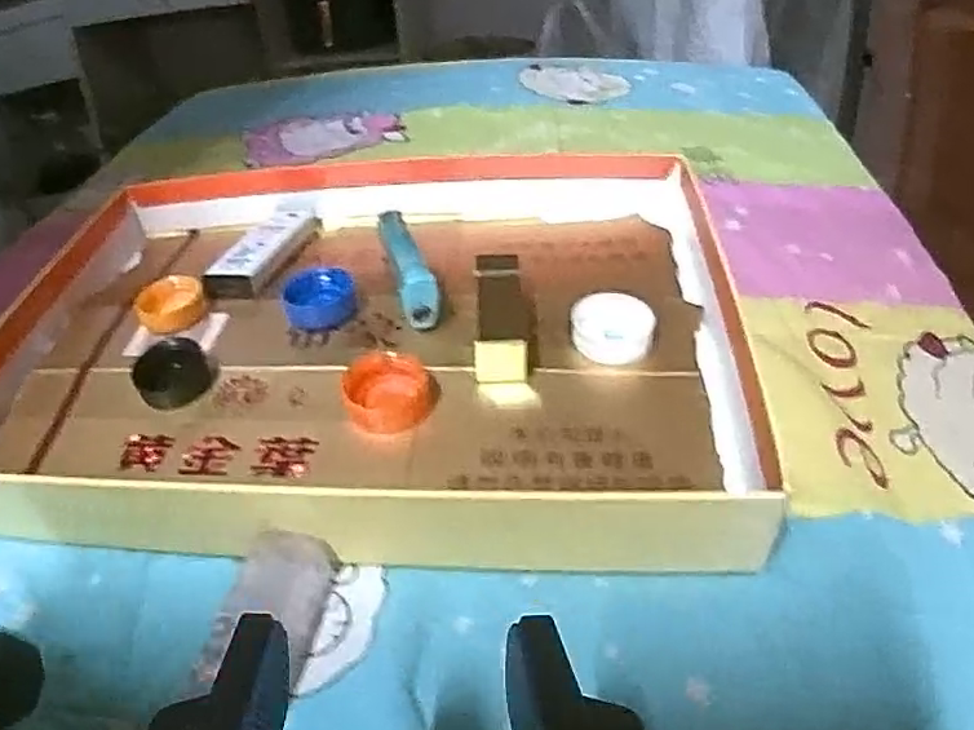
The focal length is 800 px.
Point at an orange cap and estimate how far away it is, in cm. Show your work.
Position in the image: (390, 389)
Edges: (342, 392), (438, 397)
Size in pixels = √((438 − 342)² + (397 − 392)²) = 96 px
True size ≈ 3.5 cm
Distance from the camera = focal length × true size / size in pixels = 800 × 3.5 / 96 = 29.2 cm
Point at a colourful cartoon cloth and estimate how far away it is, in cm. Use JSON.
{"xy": [870, 642], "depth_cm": 18.9}
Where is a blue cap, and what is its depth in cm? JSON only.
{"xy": [319, 299], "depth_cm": 32.2}
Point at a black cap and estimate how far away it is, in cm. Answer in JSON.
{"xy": [171, 370], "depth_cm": 29.6}
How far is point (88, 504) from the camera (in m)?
0.235
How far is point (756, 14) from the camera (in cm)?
125.3
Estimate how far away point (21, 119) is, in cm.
193.0
